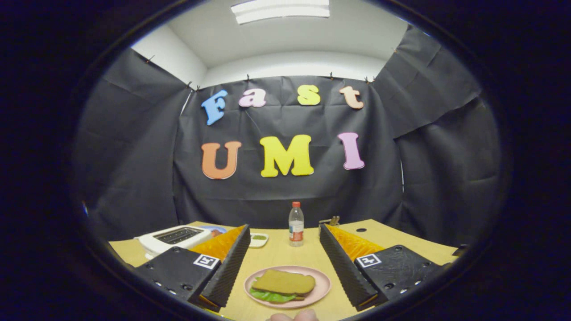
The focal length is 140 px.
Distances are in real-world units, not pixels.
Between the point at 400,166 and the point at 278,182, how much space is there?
977 mm

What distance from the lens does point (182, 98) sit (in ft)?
2.91

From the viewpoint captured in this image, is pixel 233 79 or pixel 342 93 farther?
pixel 233 79

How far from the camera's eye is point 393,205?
85.8 cm

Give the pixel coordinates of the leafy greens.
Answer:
[267, 295]

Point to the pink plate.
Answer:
[320,292]

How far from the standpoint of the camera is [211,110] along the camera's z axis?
1.03 metres

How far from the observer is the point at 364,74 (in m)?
1.14

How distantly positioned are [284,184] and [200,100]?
117.2cm

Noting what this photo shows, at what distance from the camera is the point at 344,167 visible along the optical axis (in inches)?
37.76

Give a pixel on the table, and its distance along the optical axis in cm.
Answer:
[277,254], 44.7 cm

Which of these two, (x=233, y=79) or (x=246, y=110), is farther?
(x=233, y=79)

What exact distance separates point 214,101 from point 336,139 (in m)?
1.10

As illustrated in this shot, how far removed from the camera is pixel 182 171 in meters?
0.84

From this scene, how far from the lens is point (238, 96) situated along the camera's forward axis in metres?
1.07

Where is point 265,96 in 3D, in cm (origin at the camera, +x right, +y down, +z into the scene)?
(-20.2, -64.6, 107.5)

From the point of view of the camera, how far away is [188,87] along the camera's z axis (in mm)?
924

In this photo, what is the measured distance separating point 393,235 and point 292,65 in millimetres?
1880

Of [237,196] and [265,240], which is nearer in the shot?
[265,240]

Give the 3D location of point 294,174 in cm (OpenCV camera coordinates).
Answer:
(3.3, 8.5, 96.3)
